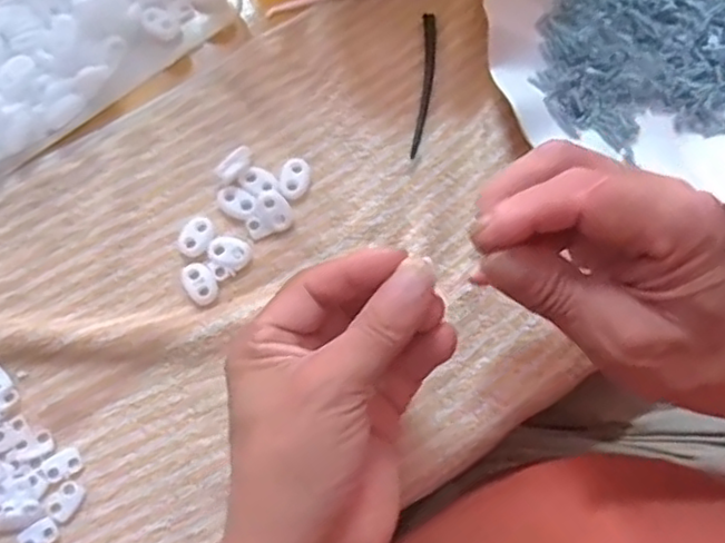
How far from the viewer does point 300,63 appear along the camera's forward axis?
15.72 inches

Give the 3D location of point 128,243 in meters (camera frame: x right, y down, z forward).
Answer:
(-0.122, -0.015, 0.370)

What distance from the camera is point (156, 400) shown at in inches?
13.93

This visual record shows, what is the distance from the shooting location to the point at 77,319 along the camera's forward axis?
1.175ft

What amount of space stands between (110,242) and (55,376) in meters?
0.074

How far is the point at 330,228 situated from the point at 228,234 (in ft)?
0.176

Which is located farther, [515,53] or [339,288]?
[515,53]

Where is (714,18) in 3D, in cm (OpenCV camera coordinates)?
(19.3, -13.9, 40.2)

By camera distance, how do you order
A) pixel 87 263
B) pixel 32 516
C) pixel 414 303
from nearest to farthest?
1. pixel 414 303
2. pixel 32 516
3. pixel 87 263

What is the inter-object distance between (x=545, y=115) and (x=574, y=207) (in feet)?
0.478

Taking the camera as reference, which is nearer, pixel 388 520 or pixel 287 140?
pixel 388 520

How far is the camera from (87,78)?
14.74 inches

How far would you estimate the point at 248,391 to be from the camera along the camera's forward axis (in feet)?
0.902

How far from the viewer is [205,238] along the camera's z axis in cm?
37.1

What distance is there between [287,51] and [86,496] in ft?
0.839

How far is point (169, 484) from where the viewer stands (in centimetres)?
34.6

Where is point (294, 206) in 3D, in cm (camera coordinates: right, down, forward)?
(-3.6, -3.4, 37.8)

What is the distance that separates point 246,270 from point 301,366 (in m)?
0.120

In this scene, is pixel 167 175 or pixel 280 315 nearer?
pixel 280 315

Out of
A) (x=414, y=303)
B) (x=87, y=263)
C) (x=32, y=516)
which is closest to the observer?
(x=414, y=303)

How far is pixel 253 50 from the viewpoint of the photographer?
39.8 cm

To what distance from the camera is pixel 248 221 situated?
1.225ft

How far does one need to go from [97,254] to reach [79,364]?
5.7cm
